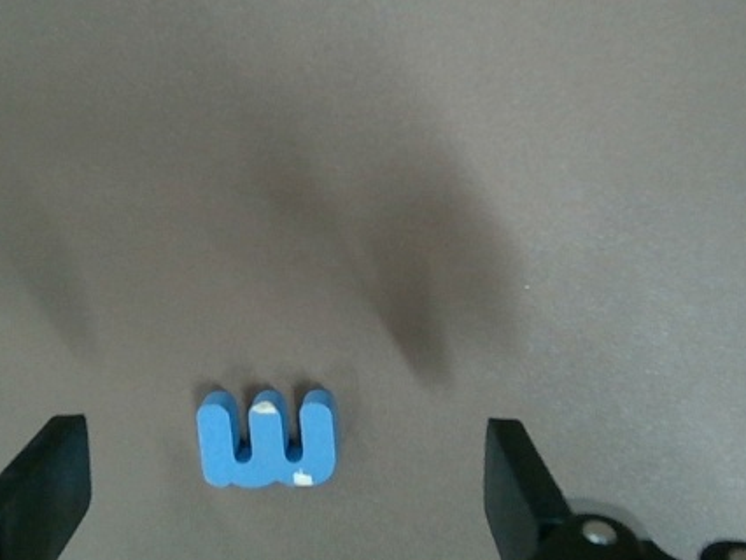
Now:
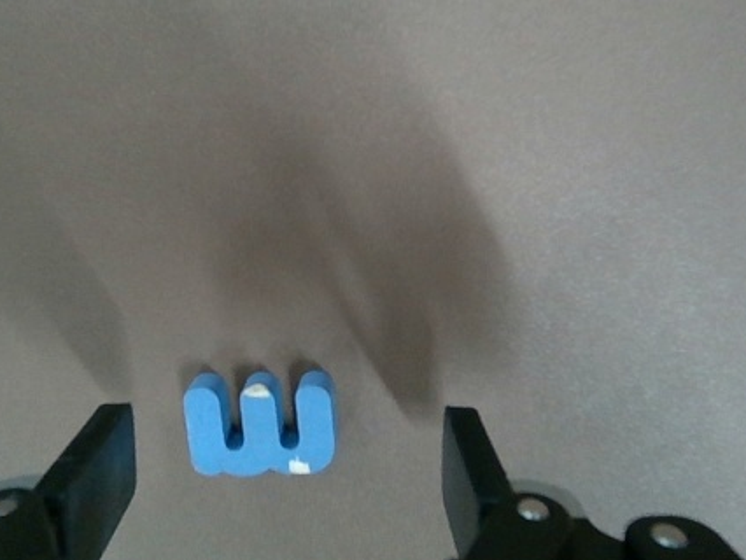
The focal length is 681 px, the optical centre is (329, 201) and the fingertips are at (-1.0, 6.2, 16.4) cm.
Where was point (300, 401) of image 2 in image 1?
[304, 417]
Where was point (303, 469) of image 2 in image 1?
[306, 481]
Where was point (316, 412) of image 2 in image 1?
[318, 427]
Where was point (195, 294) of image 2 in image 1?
[208, 317]
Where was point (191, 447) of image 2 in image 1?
[203, 460]
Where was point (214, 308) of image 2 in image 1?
[224, 328]
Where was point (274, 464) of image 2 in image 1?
[279, 476]
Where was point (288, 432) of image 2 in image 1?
[293, 446]
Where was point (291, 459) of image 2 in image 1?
[295, 471]
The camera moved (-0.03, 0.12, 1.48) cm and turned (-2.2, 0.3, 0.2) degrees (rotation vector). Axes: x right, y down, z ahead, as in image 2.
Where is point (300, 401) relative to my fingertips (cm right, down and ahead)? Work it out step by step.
Match in image 1: (304, 417)
Lens distortion: small
With the camera's turn undone = (304, 417) rotated by (2.2, -0.3, -0.2) degrees = (301, 389)
Shift in y = 389 - 401 = -12 px
Pixels from centre = 389 - 201 = 188 px
Depth = (focal length · move down - pixels from centre · move ahead) / shift = (681 · 0.12 - 188 · 1.48) / (-12) = (81.72 - 278.24) / (-12) = -196.52 / (-12) = 16.4 cm
Right of the camera = (x - centre x) · depth / focal length = (300 - 329) · 16.4 / 681 = -0.7 cm
Down from the camera = (y - centre y) · depth / focal length = (401 - 201) · 16.4 / 681 = 4.8 cm
Offset = (right, down, depth) - fingertips = (-0.7, 4.8, 16.4) - (-1.0, 6.2, 16.4) = (0.3, -1.4, 0.0) cm
Between the fingers? maybe
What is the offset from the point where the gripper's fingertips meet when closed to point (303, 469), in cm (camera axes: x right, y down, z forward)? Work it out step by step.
Match in image 1: (306, 481)
Lens distortion: small
With the camera's turn undone = (306, 481) rotated by (2.2, -0.3, -0.2) degrees = (304, 451)
Shift in y = 451 - 469 = -18 px
Pixels from centre = 451 - 201 = 250 px
Depth = (focal length · move down - pixels from centre · move ahead) / shift = (681 · 0.12 - 250 · 1.48) / (-18) = (81.72 - 370) / (-18) = -288.28 / (-18) = 16.0 cm
Right of the camera = (x - centre x) · depth / focal length = (303 - 329) · 16.0 / 681 = -0.6 cm
Down from the camera = (y - centre y) · depth / focal length = (469 - 201) · 16.0 / 681 = 6.3 cm
Offset = (right, down, depth) - fingertips = (-0.6, 6.3, 16.0) - (-1.0, 6.2, 16.4) = (0.4, 0.1, -0.4) cm
Between the fingers? yes
